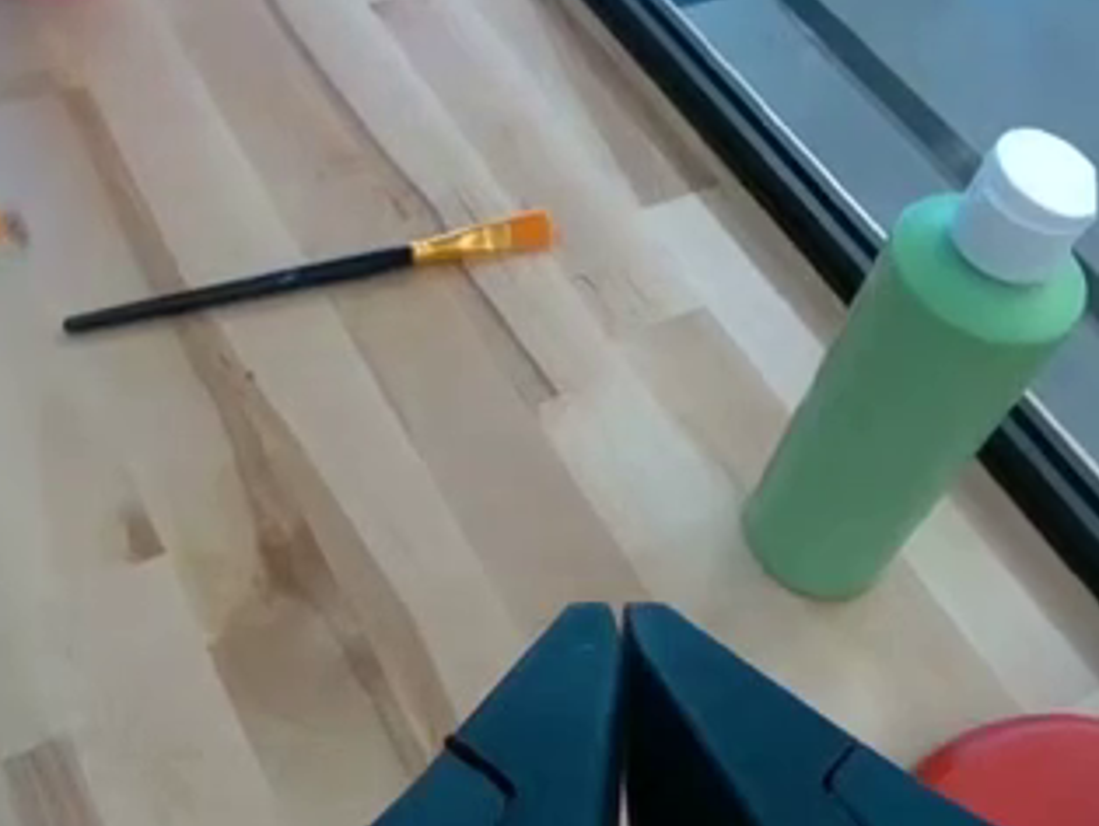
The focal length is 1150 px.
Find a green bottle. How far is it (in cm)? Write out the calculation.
Location: (971, 299)
Opposite edges: (852, 315), (1004, 416)
Size in the image = √((1004 - 852)² + (416 - 315)²) = 182 px
Actual size ≈ 4.6 cm
Distance from the camera = focal length × actual size / size in the image = 1150 × 4.6 / 182 = 29.1 cm
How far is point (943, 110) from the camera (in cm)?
189.8
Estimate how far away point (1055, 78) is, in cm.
198.9
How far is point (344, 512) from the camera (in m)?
0.372
